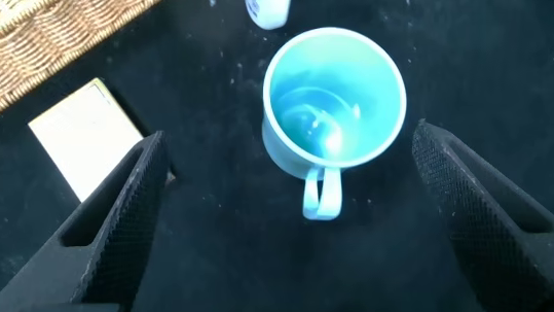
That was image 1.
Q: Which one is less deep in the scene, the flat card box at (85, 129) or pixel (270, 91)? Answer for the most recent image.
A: pixel (270, 91)
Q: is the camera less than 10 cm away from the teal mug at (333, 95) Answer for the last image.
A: No.
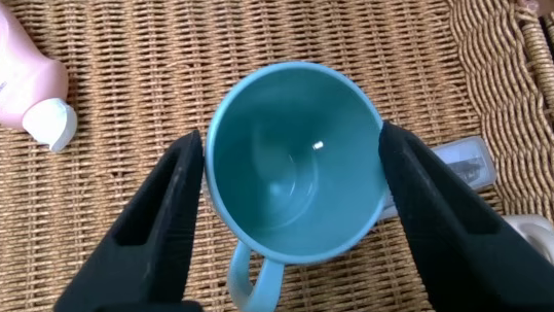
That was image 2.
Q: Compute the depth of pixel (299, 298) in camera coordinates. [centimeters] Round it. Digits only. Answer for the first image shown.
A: 24
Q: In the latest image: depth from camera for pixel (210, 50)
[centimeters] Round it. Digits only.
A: 25
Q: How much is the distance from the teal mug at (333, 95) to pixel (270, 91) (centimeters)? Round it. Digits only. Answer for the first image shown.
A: 7
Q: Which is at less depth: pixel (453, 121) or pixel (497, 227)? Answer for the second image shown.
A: pixel (497, 227)
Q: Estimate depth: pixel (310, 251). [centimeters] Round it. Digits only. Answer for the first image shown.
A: 25
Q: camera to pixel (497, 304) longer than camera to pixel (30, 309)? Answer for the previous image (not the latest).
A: Yes.
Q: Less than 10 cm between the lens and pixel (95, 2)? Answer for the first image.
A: No.
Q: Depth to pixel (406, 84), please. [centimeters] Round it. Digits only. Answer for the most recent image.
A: 26
